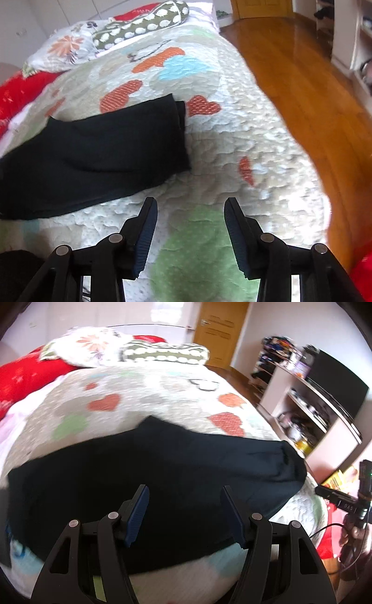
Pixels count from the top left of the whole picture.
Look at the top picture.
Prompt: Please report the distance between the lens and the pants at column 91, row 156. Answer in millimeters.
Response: 212 mm

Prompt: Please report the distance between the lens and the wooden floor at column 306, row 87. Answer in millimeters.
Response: 966 mm

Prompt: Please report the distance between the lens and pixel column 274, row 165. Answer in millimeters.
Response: 171 mm

